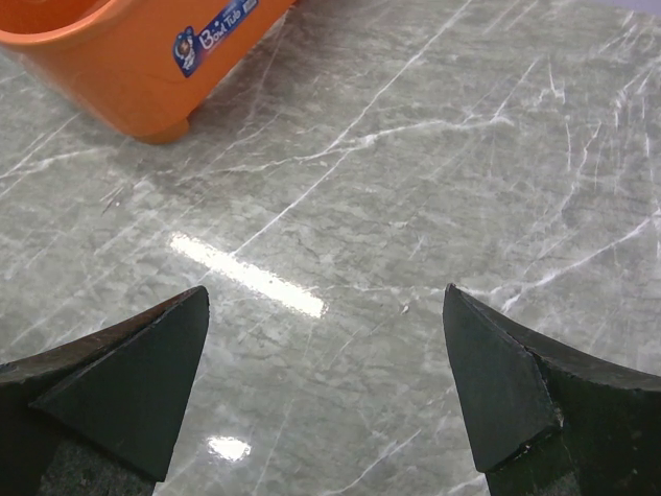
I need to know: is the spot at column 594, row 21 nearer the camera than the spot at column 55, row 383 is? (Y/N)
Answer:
N
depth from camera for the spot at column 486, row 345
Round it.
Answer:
approx. 10 centimetres
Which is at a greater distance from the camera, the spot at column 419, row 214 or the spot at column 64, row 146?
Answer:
the spot at column 64, row 146
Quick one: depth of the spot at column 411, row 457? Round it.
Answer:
approx. 33 centimetres
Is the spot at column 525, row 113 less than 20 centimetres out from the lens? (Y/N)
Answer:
N
